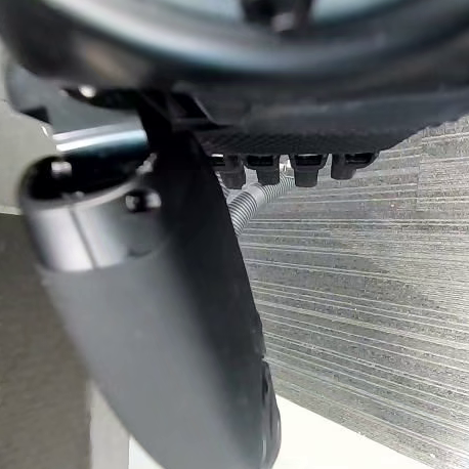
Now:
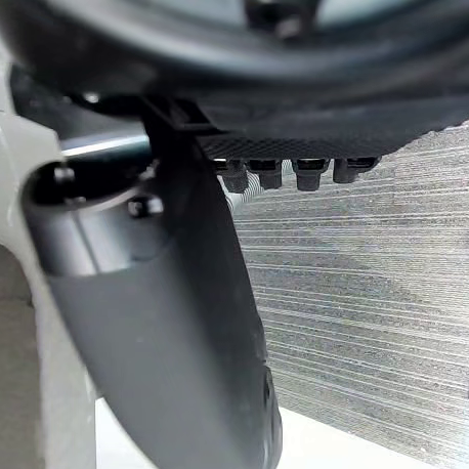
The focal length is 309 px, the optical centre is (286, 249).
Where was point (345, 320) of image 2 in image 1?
[361, 322]
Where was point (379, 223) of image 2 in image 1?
[399, 228]
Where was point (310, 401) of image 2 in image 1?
[322, 400]
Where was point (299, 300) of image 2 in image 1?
[316, 300]
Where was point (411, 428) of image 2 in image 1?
[421, 433]
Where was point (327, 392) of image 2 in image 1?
[339, 392]
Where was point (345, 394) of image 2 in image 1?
[357, 395]
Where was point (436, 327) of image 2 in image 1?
[453, 334]
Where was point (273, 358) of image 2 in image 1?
[288, 355]
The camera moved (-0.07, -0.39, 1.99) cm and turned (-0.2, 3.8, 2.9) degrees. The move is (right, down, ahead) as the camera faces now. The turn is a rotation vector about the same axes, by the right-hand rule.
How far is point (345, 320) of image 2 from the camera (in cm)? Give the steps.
Match in image 1: (361, 322)
Lens distortion: small
With the camera's turn undone = (361, 322) rotated by (0.2, -3.8, -2.9) degrees = (343, 317)
Parallax in y = 317 - 320 = -3 px, too small to triangulate
Depth by eye ≈ 70.2 cm
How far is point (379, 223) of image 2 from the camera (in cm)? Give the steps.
Match in image 1: (399, 228)
Lens distortion: small
With the camera's turn undone = (399, 228) rotated by (0.2, -3.8, -2.9) degrees = (375, 222)
Parallax in x = 375 - 379 = -4 px, too small to triangulate
Depth by eye ≈ 65.5 cm
